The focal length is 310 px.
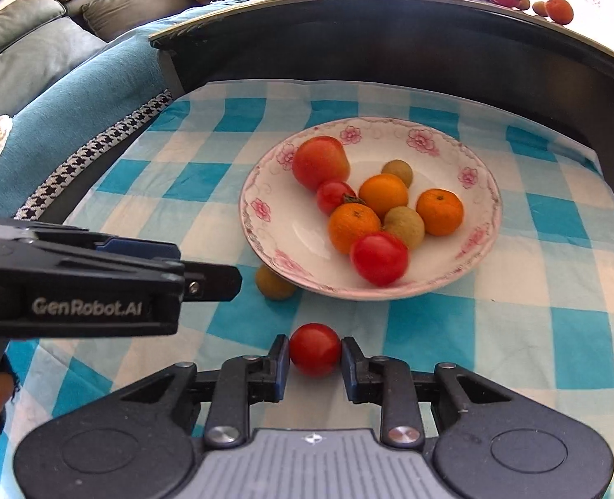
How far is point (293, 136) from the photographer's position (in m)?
0.252

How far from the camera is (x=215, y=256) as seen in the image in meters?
0.226

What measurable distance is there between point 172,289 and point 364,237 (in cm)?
10.4

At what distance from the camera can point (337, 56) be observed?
0.280m

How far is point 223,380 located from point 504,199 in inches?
9.66

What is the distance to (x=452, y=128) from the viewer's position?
11.07 inches

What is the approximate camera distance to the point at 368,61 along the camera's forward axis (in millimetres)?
273

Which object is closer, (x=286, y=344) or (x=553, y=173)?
(x=286, y=344)

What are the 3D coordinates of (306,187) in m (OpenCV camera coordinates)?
(-0.001, -0.047, 0.231)

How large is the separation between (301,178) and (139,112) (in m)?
0.309

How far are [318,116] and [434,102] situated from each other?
12.9 centimetres

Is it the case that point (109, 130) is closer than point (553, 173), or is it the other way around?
point (553, 173)

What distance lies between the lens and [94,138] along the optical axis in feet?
0.983

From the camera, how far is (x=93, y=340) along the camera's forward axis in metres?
0.191

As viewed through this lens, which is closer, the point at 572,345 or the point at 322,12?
the point at 572,345

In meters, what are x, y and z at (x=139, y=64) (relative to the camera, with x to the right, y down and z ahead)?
(-0.242, -0.274, 0.337)

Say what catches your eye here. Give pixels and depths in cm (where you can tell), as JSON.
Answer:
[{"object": "white floral plate", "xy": [277, 237], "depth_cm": 20.9}, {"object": "tan fruit", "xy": [274, 283]}, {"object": "small red tomato", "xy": [314, 349], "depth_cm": 13.0}, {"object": "teal sofa", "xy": [62, 89]}]

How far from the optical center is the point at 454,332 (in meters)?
0.161
